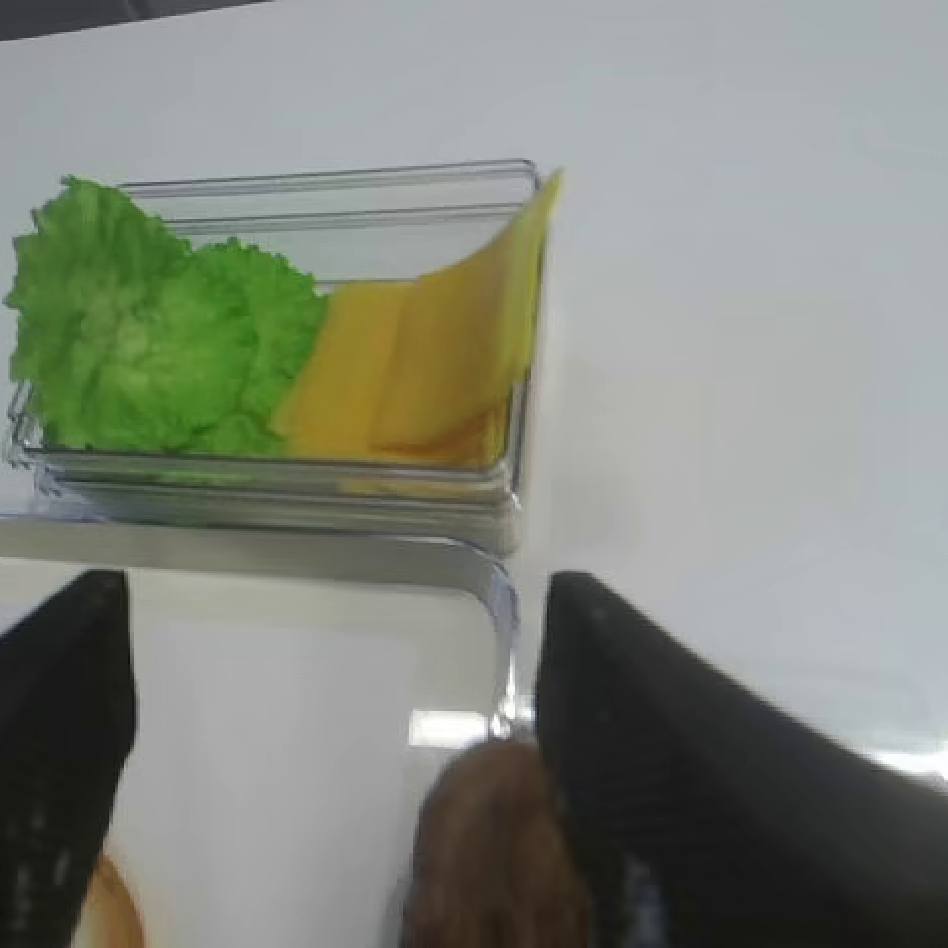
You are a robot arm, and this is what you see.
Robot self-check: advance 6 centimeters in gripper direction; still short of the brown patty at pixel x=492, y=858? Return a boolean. True
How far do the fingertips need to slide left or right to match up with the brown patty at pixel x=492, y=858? For the brown patty at pixel x=492, y=858: 40 millimeters right.
